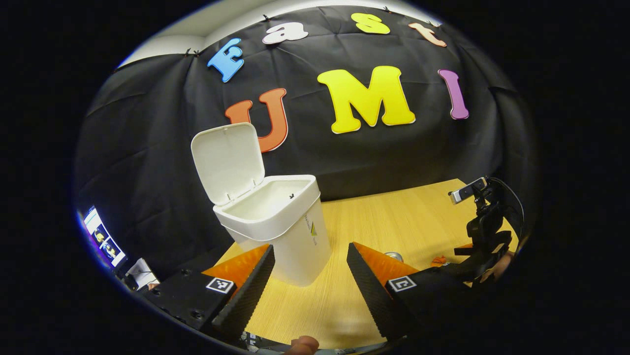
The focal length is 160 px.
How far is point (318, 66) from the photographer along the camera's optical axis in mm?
465

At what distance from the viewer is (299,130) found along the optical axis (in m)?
0.58

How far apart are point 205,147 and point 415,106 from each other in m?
0.69

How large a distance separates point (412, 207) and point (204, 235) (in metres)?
1.05

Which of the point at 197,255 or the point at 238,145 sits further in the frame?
the point at 197,255

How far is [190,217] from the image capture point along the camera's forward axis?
2.066 feet

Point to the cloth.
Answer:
(190, 79)

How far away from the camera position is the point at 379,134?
1.728 feet

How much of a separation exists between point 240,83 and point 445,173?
1078mm

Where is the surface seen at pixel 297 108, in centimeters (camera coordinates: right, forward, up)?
(-6.5, 54.7, 32.2)

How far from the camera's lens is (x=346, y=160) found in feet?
1.96

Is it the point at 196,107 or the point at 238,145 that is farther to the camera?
the point at 196,107

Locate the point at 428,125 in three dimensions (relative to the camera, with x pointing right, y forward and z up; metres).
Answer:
(0.457, 0.471, 0.255)

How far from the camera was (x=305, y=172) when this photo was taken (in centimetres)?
64.3

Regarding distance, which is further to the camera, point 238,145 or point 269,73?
point 269,73

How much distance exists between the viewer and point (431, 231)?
36.9 centimetres

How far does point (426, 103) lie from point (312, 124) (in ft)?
1.61

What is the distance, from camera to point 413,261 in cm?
30.1
